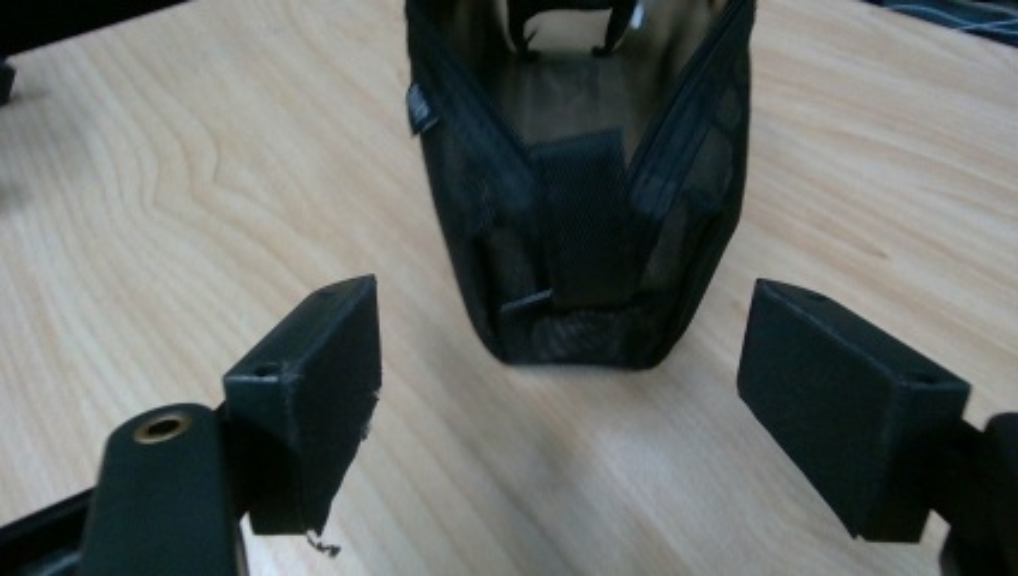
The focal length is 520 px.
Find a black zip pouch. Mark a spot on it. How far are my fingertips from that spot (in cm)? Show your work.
Where the fingertips would meet: pixel (549, 327), depth ≈ 11.2 cm
Black zip pouch: pixel (584, 250), depth ≈ 11.9 cm
Ahead = object depth - fingertip depth = 11.9 - 11.2 = 0.7 cm
Right of the fingertips ≈ 0.9 cm
Down from the fingertips ≈ -1.7 cm
Distance = √(ahead² + right² + down²) = √(0.7² + 0.9² + (-1.7)²) = 2.0 cm
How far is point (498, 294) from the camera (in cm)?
13.4
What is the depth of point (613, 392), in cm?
15.8
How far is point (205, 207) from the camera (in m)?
0.217
